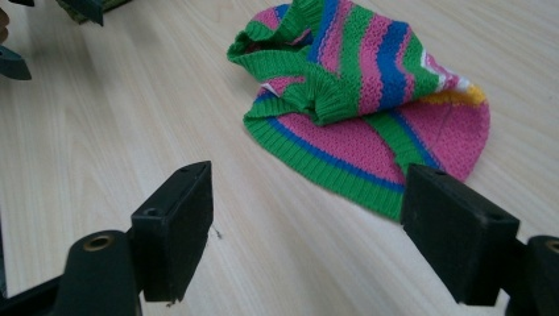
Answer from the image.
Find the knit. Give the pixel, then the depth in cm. (x=368, y=99), 18.2 centimeters
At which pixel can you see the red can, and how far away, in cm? Not in view
